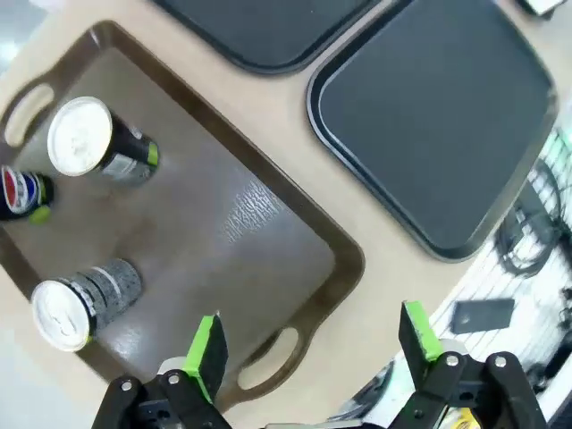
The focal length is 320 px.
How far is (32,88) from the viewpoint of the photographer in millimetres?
241

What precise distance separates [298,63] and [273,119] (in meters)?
0.066

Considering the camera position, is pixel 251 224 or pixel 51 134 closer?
pixel 51 134

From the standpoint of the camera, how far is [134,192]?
11.38 inches

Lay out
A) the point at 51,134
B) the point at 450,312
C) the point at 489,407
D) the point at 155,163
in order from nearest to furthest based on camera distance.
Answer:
the point at 489,407 → the point at 51,134 → the point at 155,163 → the point at 450,312

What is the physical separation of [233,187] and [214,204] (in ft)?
0.081

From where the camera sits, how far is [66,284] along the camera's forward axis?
0.179 metres

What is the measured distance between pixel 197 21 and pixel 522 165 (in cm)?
42.7

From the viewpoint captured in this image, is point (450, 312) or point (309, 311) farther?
point (450, 312)

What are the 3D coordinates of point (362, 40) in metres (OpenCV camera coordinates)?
(0.076, -0.205, 0.302)

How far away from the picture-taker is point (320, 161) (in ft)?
1.022

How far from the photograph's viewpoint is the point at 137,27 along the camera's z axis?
0.275 metres

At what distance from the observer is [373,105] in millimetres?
310

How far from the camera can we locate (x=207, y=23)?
282 millimetres

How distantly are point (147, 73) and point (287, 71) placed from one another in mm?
143

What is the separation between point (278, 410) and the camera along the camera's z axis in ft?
1.089

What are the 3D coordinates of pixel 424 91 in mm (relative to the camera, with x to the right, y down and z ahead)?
(147, -154, 316)
